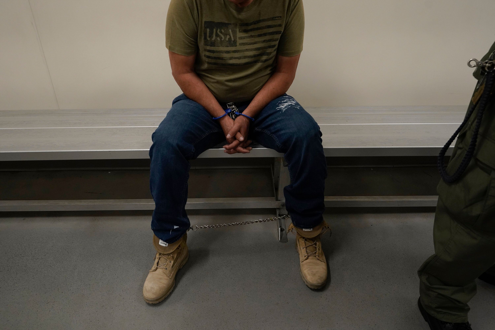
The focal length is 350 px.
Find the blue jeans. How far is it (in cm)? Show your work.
Location: (207, 134)
Edges: (151, 165), (323, 153)
Size in pixels = √((323 - 151)² + (165 - 153)²) = 172 px
True size ≈ 56.1 cm
Depth = focal length · true size / size in pixels = 350 · 56.1 / 172 = 114.2 cm
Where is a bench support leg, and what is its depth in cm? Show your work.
Location: (279, 193)
Edges: (280, 157), (282, 241)
Size in pixels = √((282 - 280)² + (241 - 157)²) = 84 px
True size ≈ 33.8 cm
Depth = focal length · true size / size in pixels = 350 · 33.8 / 84 = 140.8 cm
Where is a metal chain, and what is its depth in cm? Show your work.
Location: (238, 223)
Edges: (187, 229), (289, 216)
Size in pixels = √((289 - 187)² + (229 - 216)²) = 103 px
True size ≈ 41.3 cm
Depth = focal length · true size / size in pixels = 350 · 41.3 / 103 = 140.3 cm
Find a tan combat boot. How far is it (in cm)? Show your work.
Location: (165, 268)
Edges: (150, 303), (184, 234)
Size in pixels = √((184 - 150)² + (303 - 234)²) = 77 px
True size ≈ 26.0 cm
Depth = focal length · true size / size in pixels = 350 · 26.0 / 77 = 118.2 cm
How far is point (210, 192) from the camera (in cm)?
172.2
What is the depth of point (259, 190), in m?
1.725
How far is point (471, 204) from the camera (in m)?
0.851
